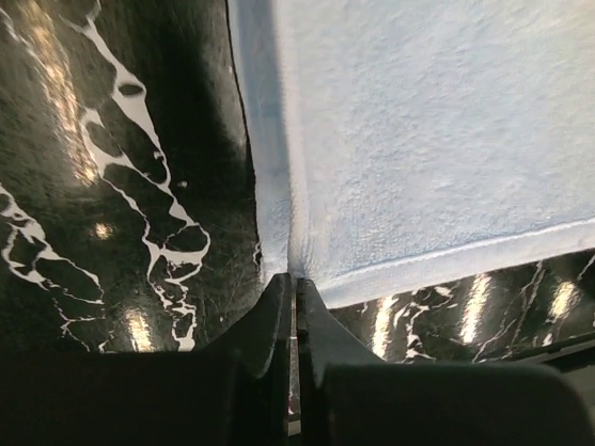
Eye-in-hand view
Question: The cloth at pixel 438,126 is less than 6.7 cm from camera, true?
Answer: No.

Question: the spot at 388,19 or the spot at 261,130 nearer to camera
Answer: The spot at 388,19.

Question: Nearer to camera: the spot at 478,308, or the spot at 422,176?
Answer: The spot at 422,176.

Question: Give me the direct distance from the cloth at pixel 438,126 to the spot at 388,19.
Answer: 4.1 cm.

Question: Could you check which is nearer to the camera, the spot at 98,249 or the spot at 568,223?
Answer: The spot at 98,249.

Question: distance camera the spot at 152,195
Answer: 15.7 cm.

